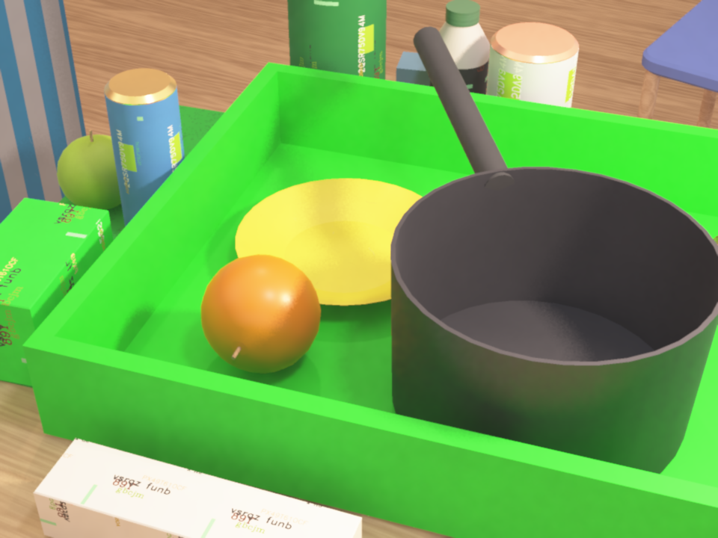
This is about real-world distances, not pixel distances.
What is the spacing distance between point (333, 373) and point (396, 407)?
0.06 meters

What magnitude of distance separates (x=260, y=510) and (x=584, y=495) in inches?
6.99

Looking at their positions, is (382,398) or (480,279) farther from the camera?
(480,279)

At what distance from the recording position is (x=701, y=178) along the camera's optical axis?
88.5cm

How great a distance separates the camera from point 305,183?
0.90m

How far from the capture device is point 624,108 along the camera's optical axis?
2.74 metres

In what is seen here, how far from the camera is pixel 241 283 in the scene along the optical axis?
70.3cm

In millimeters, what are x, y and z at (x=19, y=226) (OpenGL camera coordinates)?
(-239, 30, -770)

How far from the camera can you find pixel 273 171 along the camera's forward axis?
95.6cm

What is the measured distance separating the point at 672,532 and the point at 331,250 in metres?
0.37

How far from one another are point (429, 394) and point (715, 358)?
0.24 metres

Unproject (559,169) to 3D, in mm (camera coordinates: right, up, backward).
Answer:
(134, 67, -735)

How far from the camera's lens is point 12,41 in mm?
1208

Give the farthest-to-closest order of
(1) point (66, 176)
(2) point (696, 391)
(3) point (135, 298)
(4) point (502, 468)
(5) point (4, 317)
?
(1) point (66, 176)
(3) point (135, 298)
(5) point (4, 317)
(2) point (696, 391)
(4) point (502, 468)

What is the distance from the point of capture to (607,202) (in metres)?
0.73

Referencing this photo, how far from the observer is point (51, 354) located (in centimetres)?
65.8

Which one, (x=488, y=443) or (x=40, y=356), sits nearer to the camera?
(x=488, y=443)
